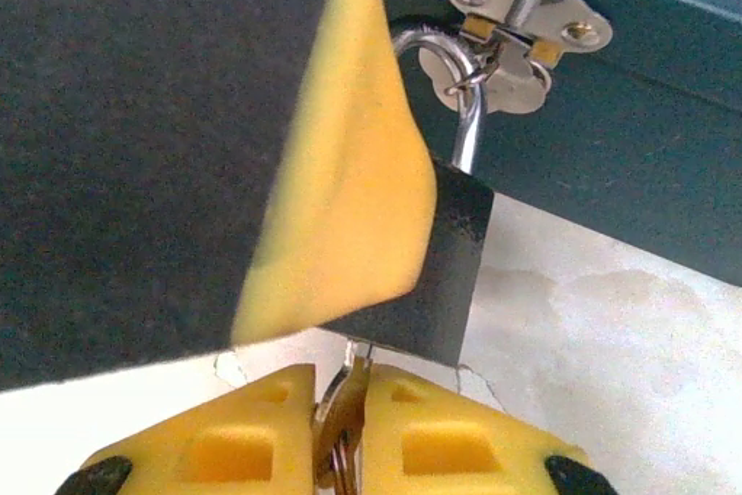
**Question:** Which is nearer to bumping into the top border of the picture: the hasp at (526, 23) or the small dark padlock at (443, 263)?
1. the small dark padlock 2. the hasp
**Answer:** 2

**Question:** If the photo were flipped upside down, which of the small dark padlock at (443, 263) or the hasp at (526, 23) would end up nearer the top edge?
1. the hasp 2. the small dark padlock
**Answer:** 2

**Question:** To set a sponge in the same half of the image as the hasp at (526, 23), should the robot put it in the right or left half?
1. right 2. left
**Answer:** 1

